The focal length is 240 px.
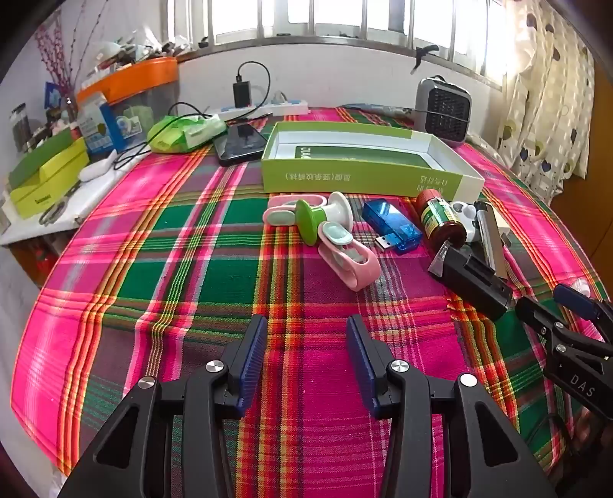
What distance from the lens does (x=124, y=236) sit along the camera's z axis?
183 mm

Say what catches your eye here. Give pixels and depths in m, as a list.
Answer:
- brown bottle [438,222]: 0.150 m
- phone [238,146]: 0.295 m
- blue USB stick [390,226]: 0.165 m
- power strip [269,107]: 0.446 m
- green bag [184,131]: 0.282 m

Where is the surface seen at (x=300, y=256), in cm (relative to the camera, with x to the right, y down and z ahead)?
(-0.4, -0.3, 16.3)

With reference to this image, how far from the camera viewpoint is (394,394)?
0.065 metres

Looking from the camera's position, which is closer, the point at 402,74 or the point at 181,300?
the point at 181,300

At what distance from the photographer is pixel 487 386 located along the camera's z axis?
92 millimetres

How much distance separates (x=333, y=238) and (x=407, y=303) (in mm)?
61

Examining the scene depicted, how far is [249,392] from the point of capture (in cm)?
7.4

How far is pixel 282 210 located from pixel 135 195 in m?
0.210

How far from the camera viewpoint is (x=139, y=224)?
194mm

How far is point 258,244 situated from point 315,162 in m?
0.088

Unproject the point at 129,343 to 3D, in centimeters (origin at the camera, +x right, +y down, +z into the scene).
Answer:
(-11.1, 5.2, 11.1)

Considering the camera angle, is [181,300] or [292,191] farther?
[292,191]

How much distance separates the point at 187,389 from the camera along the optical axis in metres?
0.062

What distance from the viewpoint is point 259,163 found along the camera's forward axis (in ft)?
0.883

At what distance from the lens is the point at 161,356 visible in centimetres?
10.9

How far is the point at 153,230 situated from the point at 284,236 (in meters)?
0.127

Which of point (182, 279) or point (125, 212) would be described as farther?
point (125, 212)
